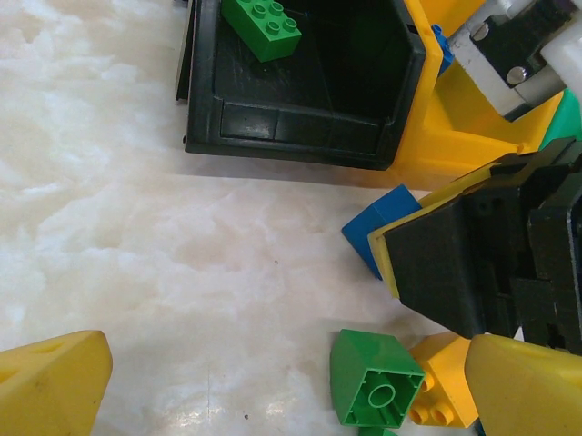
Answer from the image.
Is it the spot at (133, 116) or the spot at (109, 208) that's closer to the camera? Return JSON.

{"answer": "spot at (109, 208)"}

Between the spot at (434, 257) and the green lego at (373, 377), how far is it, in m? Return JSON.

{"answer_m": 0.062}

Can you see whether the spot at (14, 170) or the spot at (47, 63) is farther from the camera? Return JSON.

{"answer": "spot at (47, 63)"}

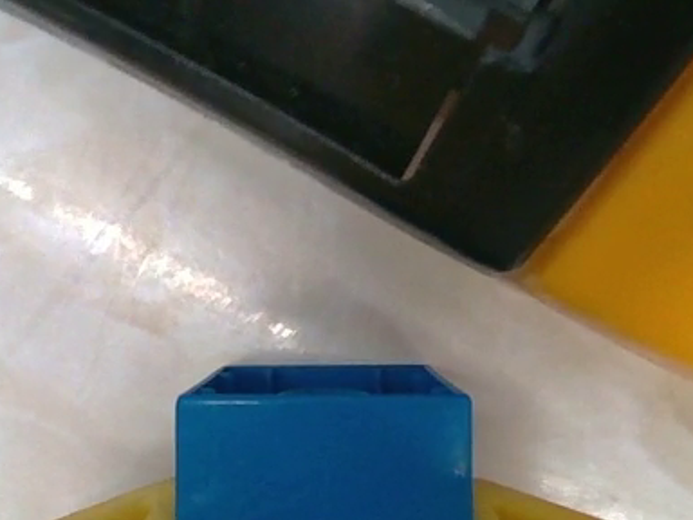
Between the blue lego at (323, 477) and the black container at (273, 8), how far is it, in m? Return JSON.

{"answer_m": 0.048}

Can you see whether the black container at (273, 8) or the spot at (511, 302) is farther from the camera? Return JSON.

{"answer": "spot at (511, 302)"}

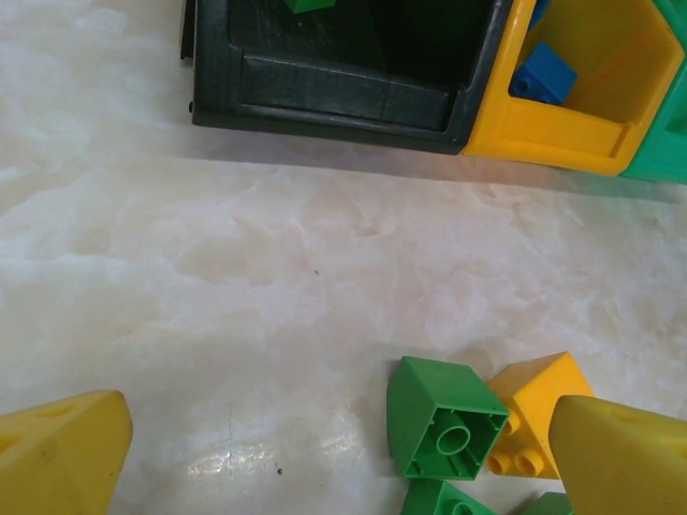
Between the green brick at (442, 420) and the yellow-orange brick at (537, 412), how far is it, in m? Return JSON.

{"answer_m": 0.035}

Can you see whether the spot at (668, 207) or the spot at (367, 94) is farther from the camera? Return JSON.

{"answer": "spot at (668, 207)"}

